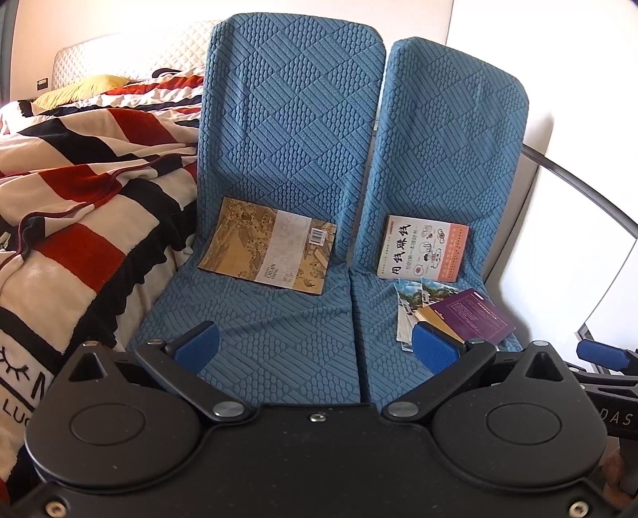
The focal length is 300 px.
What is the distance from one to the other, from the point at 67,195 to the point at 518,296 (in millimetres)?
1007

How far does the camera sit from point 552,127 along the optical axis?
50.3 centimetres

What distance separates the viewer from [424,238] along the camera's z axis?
643 millimetres

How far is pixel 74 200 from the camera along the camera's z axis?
38.5 cm

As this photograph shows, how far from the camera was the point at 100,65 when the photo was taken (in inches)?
49.87

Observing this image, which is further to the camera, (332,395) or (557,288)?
(557,288)

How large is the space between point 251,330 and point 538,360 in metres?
0.464

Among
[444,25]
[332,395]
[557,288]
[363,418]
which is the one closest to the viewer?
[363,418]

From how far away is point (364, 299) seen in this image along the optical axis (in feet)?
2.028

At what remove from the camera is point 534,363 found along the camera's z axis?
7.3 centimetres

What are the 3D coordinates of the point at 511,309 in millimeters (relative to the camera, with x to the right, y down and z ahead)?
(513, 153, 652)

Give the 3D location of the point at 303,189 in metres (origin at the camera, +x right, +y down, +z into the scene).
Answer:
(-0.026, -0.131, 0.623)

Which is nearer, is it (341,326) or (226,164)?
(341,326)

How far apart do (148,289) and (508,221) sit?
0.843m

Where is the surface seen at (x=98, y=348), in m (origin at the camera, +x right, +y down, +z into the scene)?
(-0.071, 0.032, 0.074)

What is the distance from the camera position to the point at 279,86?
510mm

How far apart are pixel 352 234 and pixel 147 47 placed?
167.0cm

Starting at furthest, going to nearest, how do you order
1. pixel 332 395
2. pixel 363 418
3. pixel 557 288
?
pixel 557 288, pixel 332 395, pixel 363 418

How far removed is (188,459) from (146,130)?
2.615 feet

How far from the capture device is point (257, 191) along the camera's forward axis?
63.6 centimetres

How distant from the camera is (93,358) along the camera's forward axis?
0.071 m

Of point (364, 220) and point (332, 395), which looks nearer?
point (332, 395)

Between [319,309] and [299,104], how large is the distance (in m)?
0.392
